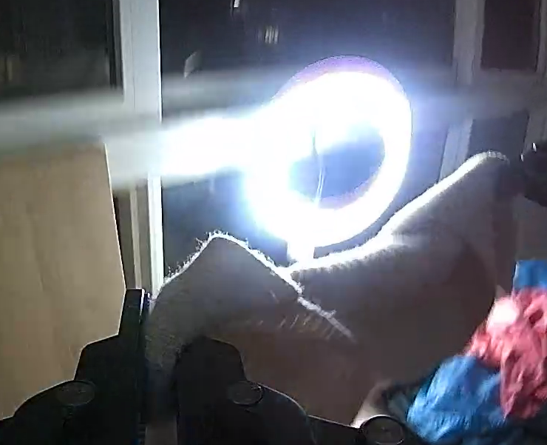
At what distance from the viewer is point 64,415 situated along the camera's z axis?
7.3cm

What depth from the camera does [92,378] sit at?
8.7cm

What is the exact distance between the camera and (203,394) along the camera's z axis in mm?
87

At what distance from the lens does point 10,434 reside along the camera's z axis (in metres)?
0.064

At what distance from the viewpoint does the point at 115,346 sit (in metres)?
0.098

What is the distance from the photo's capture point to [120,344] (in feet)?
0.326

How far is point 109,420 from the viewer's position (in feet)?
0.252

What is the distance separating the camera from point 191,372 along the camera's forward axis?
0.304ft

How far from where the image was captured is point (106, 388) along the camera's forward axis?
0.085 metres
